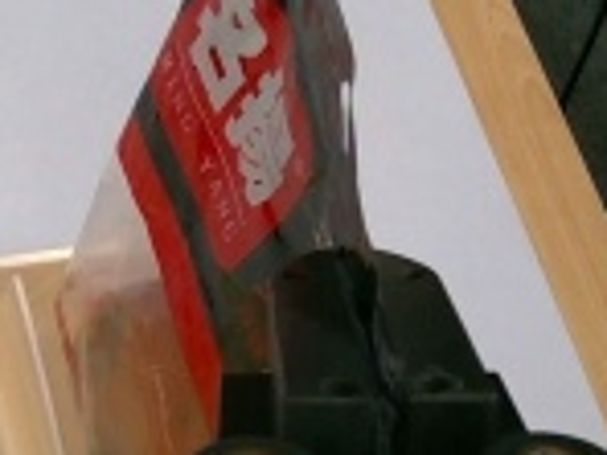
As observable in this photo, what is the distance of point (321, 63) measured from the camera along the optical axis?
9.8cm

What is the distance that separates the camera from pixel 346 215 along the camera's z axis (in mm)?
101

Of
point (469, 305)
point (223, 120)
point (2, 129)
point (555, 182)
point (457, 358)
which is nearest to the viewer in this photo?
point (457, 358)

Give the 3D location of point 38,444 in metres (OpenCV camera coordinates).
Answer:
(-0.078, 0.064, 0.258)

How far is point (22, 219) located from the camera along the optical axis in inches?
11.48

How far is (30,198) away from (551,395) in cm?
21.7

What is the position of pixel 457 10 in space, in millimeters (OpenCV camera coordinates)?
(77, -110, 459)

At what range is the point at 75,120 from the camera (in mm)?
316

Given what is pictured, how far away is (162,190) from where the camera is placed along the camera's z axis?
150mm

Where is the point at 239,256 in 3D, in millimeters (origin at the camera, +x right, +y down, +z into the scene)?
(-9, 4, 124)

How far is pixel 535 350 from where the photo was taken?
368mm

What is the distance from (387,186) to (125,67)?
0.377 feet

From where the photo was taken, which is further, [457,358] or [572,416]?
[572,416]

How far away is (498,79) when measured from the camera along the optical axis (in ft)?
1.484

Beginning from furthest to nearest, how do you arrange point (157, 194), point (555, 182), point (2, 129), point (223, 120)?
point (555, 182) > point (2, 129) > point (157, 194) > point (223, 120)

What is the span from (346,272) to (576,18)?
163.9 centimetres

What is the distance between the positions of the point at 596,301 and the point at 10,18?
11.18 inches

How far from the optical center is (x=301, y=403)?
0.254 feet

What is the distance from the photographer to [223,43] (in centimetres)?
11.8

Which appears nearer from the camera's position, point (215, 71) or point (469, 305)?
point (215, 71)

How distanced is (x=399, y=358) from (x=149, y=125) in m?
0.081

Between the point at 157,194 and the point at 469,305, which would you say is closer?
the point at 157,194

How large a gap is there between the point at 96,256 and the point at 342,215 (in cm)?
9.1
